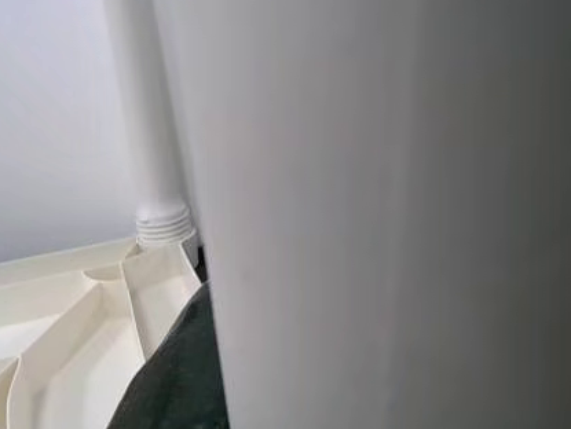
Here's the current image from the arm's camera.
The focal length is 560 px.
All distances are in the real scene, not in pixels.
Prompt: The point at (388,54) and the point at (438,158): distance?
Response: 9mm

Prompt: Find the depth of the point at (264,117).
Response: 50mm

Prompt: Give an estimate of the distance between the point at (434,246) and the point at (273,184).
Response: 16mm

